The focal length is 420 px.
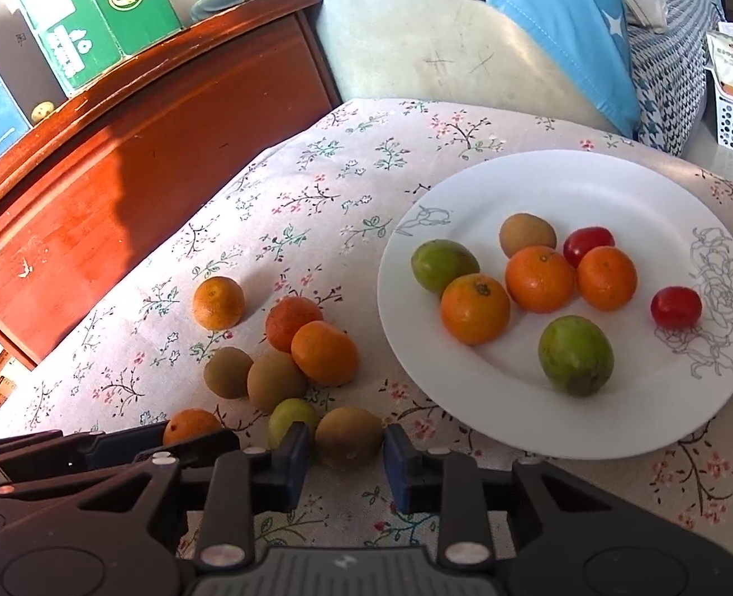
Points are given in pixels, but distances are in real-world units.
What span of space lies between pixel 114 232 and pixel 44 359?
5.57 inches

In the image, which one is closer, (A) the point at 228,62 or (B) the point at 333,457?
(B) the point at 333,457

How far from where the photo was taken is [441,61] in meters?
0.34

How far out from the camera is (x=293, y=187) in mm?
351

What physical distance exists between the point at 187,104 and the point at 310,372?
12.09 inches

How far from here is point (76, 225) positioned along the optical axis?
308mm

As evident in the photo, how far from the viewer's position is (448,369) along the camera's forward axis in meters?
0.18

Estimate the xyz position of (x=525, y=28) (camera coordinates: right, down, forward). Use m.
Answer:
(0.123, -0.208, 0.254)

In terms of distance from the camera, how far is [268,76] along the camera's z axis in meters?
0.39

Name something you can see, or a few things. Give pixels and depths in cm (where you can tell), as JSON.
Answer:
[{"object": "green box", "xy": [87, 15]}, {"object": "green fruit", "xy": [291, 415]}, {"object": "white plate", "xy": [545, 183], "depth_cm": 24.5}, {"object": "brown fruit", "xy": [349, 434], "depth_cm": 14.3}]

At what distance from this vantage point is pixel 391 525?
14.6 cm

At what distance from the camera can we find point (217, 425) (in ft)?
0.60

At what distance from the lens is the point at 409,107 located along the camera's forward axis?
0.38 meters

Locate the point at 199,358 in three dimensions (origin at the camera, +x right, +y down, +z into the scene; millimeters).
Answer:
(-105, 37, 245)

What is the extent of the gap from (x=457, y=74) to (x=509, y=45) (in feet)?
0.23

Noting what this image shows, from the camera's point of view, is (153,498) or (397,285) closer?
(153,498)

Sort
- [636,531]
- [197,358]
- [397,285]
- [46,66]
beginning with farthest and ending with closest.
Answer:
[46,66]
[197,358]
[397,285]
[636,531]

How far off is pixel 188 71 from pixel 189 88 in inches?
0.66
